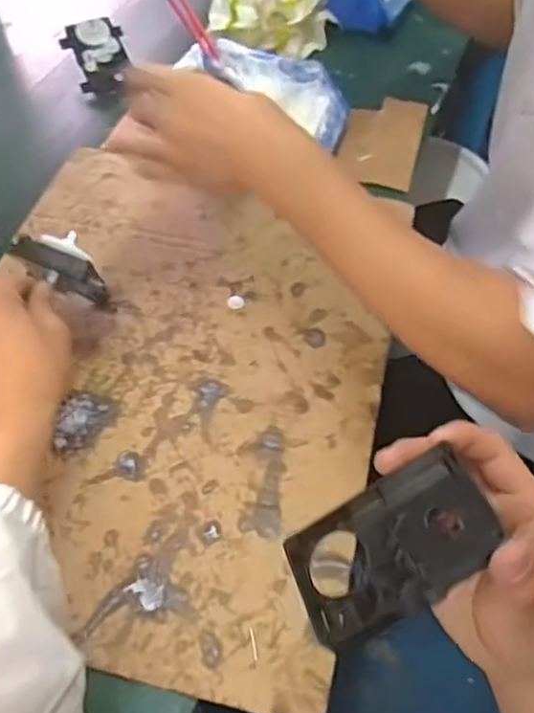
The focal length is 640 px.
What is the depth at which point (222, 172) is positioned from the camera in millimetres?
487

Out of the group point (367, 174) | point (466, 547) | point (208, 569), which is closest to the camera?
point (466, 547)

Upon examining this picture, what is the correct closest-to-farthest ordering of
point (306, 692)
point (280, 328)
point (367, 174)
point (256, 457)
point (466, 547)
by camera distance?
point (466, 547)
point (306, 692)
point (256, 457)
point (280, 328)
point (367, 174)

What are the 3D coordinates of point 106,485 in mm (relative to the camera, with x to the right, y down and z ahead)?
(-125, 101, 499)

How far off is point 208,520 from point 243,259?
0.900 ft

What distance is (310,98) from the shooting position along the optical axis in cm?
73.2

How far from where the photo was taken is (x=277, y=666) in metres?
0.423

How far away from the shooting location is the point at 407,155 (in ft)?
2.457

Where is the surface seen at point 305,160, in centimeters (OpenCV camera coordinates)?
(2.8, -14.1, 46.2)

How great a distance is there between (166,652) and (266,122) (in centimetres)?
38.0

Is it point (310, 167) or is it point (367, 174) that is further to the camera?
point (367, 174)

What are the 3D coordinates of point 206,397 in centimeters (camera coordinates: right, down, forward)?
(-5.2, 3.5, 54.7)

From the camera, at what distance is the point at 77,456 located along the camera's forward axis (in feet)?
1.684

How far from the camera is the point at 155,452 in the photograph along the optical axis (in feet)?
1.692

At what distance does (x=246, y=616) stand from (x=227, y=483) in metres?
0.101

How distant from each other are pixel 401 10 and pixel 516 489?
80.1cm

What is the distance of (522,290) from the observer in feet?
1.348

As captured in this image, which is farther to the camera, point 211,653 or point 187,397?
point 187,397

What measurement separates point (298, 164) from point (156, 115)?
129 mm

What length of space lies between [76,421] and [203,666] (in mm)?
223

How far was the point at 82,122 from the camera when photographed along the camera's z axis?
84.0 cm

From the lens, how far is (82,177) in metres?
0.732

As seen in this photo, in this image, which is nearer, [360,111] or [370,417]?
[370,417]
